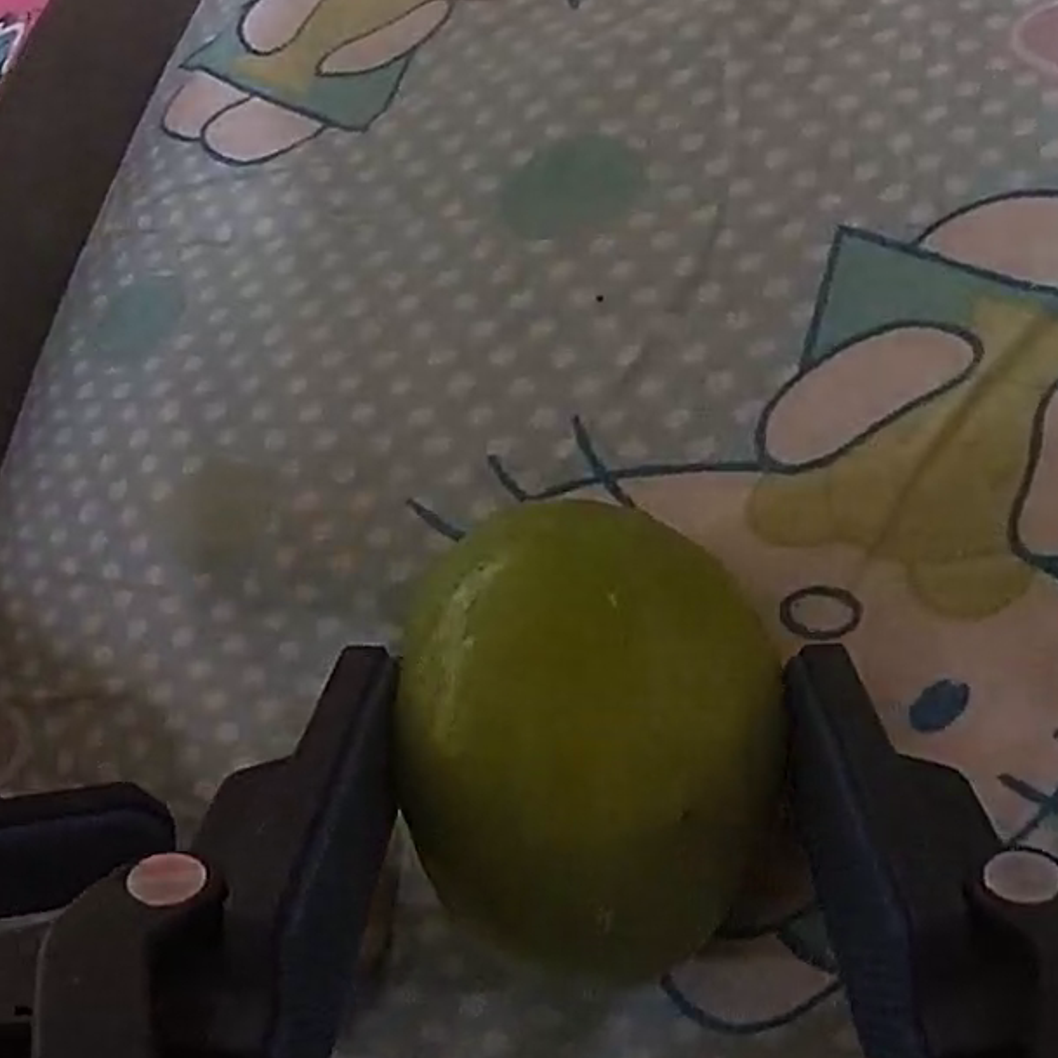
* **the green fruit at pixel x=588, y=669 grip opening:** 4.0 centimeters
* **measured depth of the green fruit at pixel x=588, y=669:** 10.1 centimeters
